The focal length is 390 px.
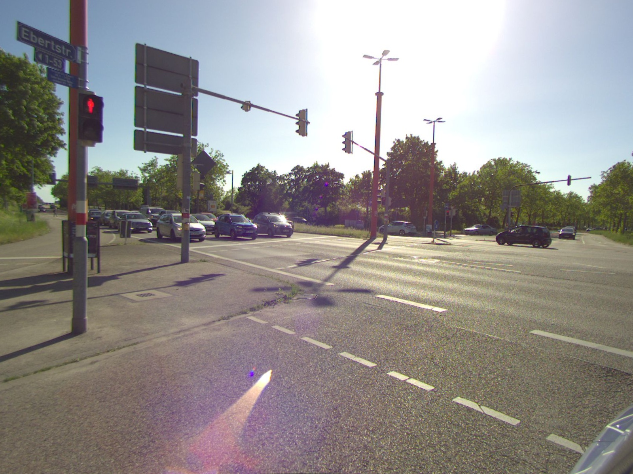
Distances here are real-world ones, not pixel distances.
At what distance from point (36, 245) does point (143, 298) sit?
1338cm

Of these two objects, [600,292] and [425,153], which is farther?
[425,153]

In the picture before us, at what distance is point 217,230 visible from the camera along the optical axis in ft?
83.3

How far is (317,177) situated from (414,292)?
6445cm

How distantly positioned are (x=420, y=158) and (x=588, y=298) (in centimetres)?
5262

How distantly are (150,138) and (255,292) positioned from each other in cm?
718

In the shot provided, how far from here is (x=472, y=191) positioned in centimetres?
6127

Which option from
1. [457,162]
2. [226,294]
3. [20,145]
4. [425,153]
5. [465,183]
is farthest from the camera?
[457,162]

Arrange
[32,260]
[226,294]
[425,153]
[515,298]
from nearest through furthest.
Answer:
[226,294], [515,298], [32,260], [425,153]

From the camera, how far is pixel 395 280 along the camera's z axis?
386 inches

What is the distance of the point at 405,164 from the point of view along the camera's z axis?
60228 millimetres

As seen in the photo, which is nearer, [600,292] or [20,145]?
[600,292]

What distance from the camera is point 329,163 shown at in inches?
2865

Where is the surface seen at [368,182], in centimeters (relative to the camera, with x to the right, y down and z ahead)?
(815, -827, 6243)

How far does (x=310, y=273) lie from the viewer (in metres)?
10.8

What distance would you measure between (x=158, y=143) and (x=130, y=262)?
146 inches

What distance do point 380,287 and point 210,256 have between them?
737cm

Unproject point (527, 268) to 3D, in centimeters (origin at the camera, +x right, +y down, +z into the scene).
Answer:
(684, 100, 1301)

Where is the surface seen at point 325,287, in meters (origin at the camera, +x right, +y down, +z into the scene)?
(0.19, 1.07, 8.66)

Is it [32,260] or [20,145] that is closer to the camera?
[32,260]

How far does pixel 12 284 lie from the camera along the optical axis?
7768mm

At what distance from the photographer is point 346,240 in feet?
78.8

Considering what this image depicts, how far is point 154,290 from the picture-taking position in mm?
7553
